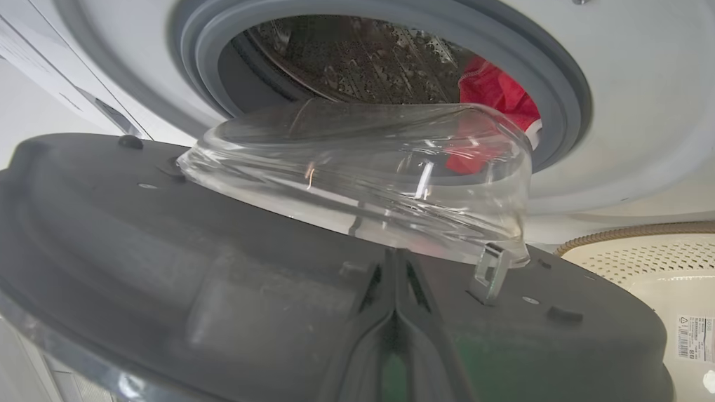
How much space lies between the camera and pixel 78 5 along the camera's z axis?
9.06 inches

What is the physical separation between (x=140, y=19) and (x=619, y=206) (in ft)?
1.496

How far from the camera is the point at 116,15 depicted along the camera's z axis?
232mm

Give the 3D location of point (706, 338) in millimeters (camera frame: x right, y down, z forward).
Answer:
(443, 176, 395)

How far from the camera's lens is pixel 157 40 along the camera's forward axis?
0.829 feet

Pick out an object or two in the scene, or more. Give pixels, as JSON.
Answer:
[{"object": "exposed drum", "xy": [356, 57]}]

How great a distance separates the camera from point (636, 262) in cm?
41.1

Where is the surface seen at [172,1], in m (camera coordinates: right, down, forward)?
(-0.107, -0.115, 0.201)

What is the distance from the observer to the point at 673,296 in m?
0.423

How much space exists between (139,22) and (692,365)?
686 mm

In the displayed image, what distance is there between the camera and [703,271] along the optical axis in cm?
39.4

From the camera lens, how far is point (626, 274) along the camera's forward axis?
0.418 m

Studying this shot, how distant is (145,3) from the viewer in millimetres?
211

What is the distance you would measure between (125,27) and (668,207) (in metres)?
0.486
